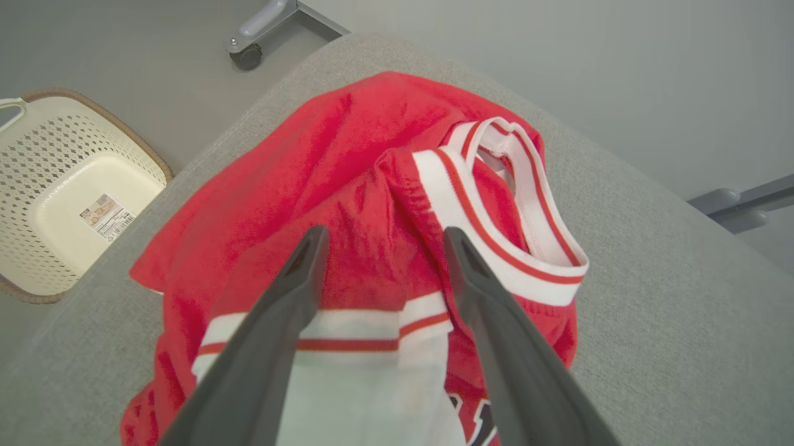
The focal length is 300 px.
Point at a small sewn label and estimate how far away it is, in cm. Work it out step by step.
Pixel: (106, 215)
Edge pixels: (95, 230), (118, 203)
Apparent size = sqrt((118 - 95)^2 + (230 - 203)^2) = 35 px
True size ≈ 5.9 cm
Depth = focal length * true size / apparent size = 300 * 5.9 / 35 = 50.6 cm
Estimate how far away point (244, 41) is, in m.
0.640
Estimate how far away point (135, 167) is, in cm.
53.1
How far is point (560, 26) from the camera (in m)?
0.462
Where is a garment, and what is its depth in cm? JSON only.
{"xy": [392, 163], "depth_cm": 11.8}
